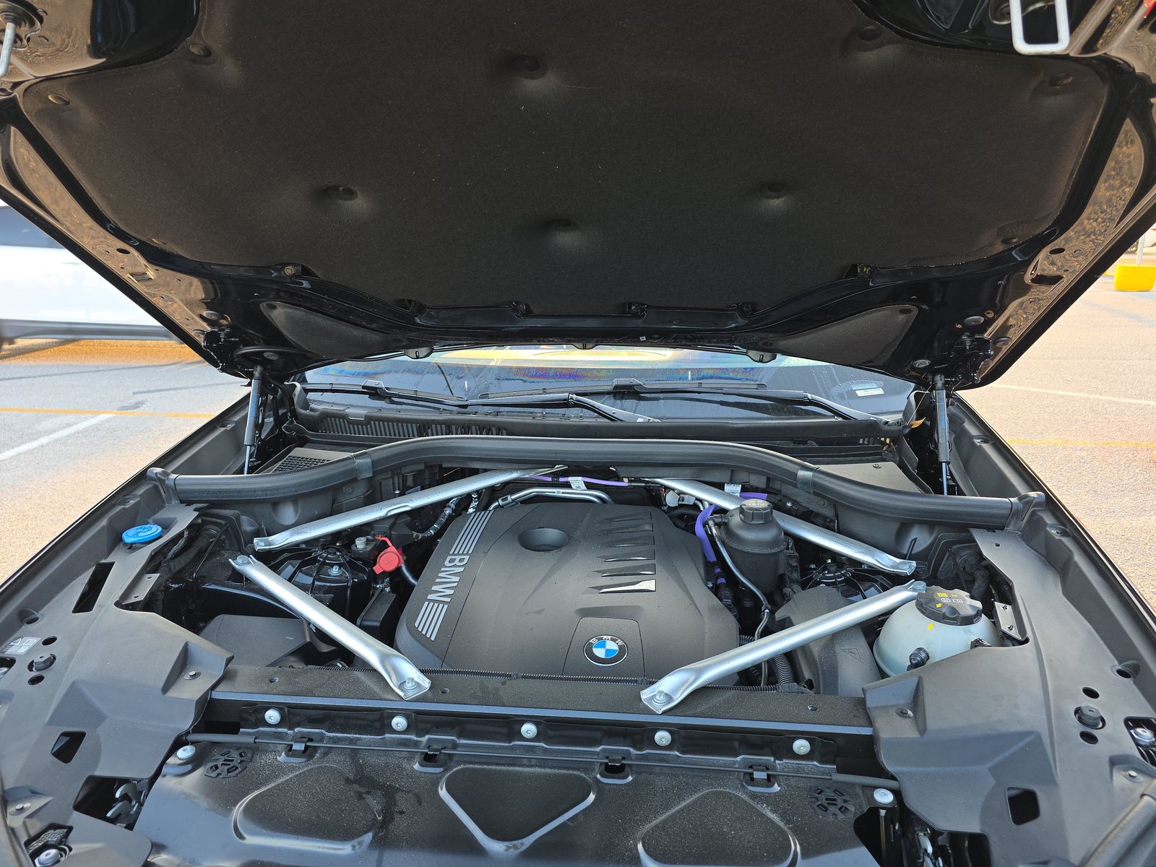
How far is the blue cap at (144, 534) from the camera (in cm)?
130.0
